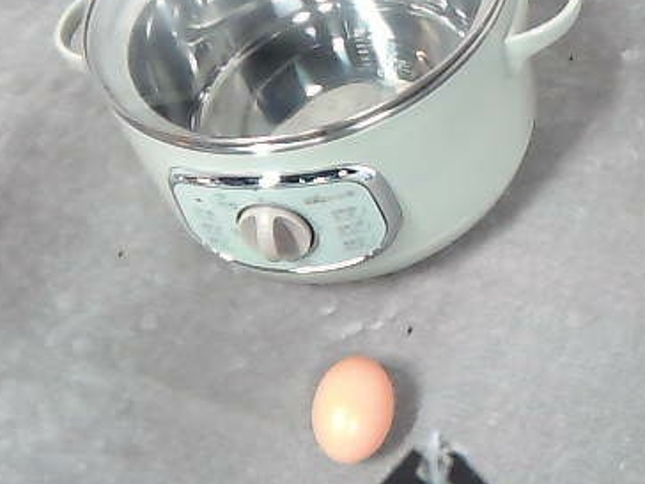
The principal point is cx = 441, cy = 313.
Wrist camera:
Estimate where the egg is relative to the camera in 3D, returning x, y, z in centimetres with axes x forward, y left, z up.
(41.3, 4.6, -5.0)
